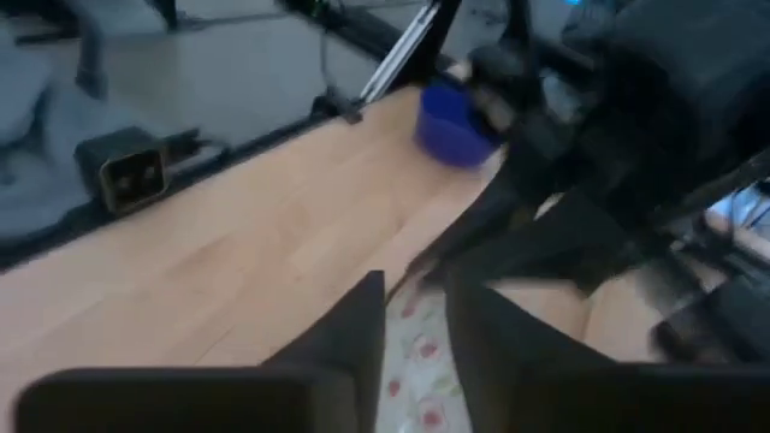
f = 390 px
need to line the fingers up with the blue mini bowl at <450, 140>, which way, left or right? Measured against the claw, the blue mini bowl at <450, 140> lies right.
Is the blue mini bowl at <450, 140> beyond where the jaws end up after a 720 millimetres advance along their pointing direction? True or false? False.
